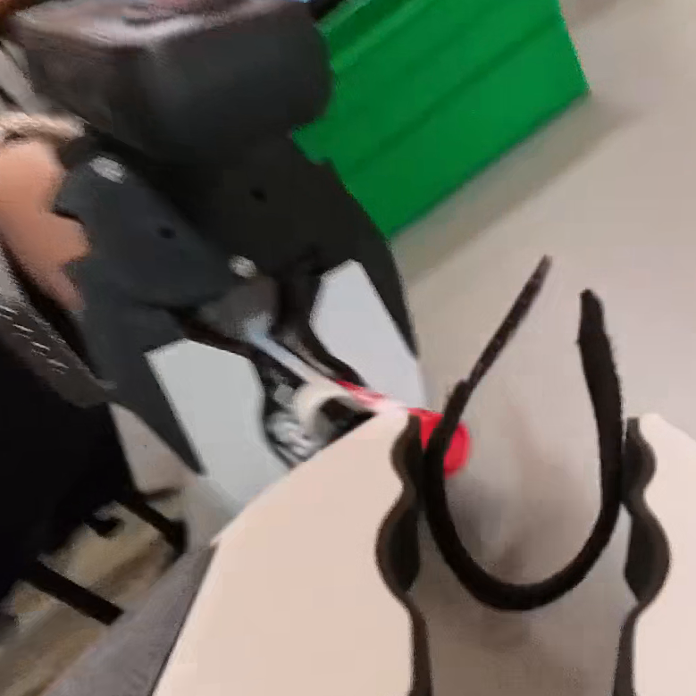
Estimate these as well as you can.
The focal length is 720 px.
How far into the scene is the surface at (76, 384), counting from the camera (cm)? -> About 31.8 centimeters from the camera.
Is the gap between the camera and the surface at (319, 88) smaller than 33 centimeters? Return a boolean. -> true
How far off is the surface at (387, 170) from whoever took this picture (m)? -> I'd estimate 0.491 meters.
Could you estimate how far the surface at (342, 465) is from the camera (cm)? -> It's about 11.3 centimeters away.
